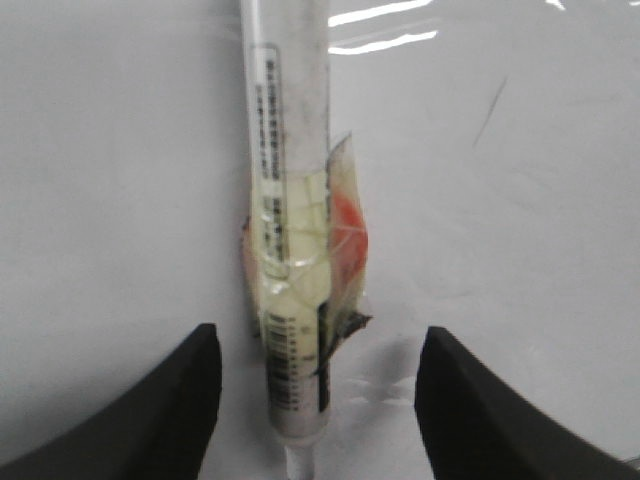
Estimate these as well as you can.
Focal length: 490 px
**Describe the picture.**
A white pen-like object with dark printed markings stands upright between two dark gripper fingers, with a small red and pale item behind it and a plain grey surface all around.

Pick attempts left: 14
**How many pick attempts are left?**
14 pick attempts

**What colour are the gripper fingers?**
The gripper fingers are black.

**How far must the arm move sideways so the gripper is aligned with the marker at (290, 200)?**
Left 0.5 cm

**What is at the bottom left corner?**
It is a dark finger of the gripper.

**The marker at (290, 200) relative to the end effector axis, up/down, as seen from the wrist camera?**
Up 4.4 cm

